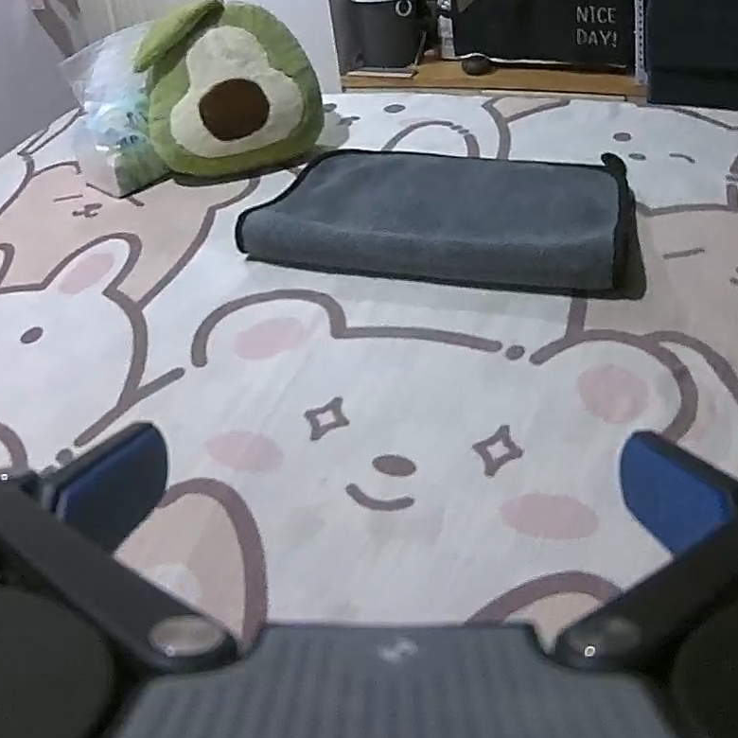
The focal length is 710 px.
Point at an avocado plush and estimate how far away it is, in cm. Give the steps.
Location: (236, 100)
Edges: (149, 104), (311, 66)
Span in pixels = sqrt((311 - 149)^2 + (104 - 66)^2) = 166 px
True span: about 17.1 cm
Depth = focal length * true span / span in pixels = 710 * 17.1 / 166 = 73.1 cm
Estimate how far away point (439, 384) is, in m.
0.429
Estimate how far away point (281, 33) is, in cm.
70.3
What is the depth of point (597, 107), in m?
0.756
